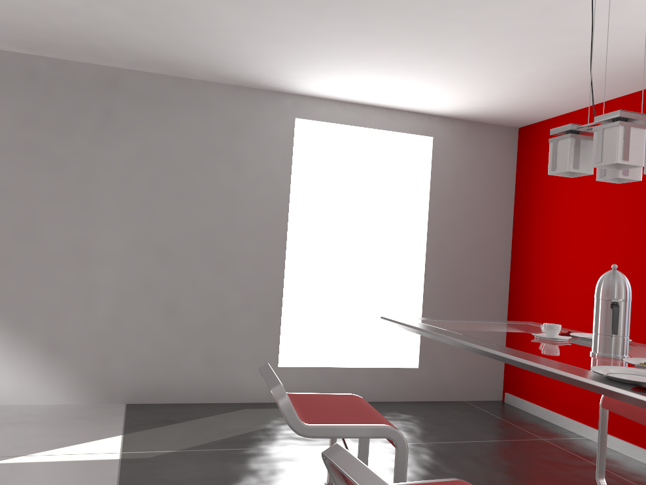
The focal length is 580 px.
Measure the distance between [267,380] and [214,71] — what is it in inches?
125

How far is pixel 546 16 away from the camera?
10.1 feet

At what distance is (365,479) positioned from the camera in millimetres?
1067

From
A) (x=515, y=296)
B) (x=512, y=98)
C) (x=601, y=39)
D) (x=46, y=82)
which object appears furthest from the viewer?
(x=515, y=296)

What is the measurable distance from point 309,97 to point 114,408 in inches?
116

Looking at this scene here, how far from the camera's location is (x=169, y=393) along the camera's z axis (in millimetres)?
4597

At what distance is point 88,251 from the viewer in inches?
174

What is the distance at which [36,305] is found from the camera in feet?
14.2

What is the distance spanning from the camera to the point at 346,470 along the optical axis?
112cm

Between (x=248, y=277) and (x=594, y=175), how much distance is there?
113 inches

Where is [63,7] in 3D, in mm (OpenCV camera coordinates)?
(-1522, -1378, 3392)

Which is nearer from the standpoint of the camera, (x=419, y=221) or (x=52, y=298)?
(x=52, y=298)

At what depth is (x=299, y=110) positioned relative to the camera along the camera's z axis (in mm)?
4921

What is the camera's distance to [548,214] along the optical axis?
200 inches

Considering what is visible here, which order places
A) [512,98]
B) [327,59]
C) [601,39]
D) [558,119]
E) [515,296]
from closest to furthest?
[601,39] → [327,59] → [512,98] → [558,119] → [515,296]

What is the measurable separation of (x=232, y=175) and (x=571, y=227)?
282cm

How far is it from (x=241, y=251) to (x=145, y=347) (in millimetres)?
1067

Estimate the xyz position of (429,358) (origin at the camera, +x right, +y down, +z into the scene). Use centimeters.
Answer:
(97, 105, 528)

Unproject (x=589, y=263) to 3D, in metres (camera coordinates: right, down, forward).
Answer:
(2.09, 0.16, 4.57)

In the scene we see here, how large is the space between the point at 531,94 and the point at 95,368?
13.0ft

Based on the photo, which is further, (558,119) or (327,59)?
(558,119)

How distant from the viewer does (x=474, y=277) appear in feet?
17.8
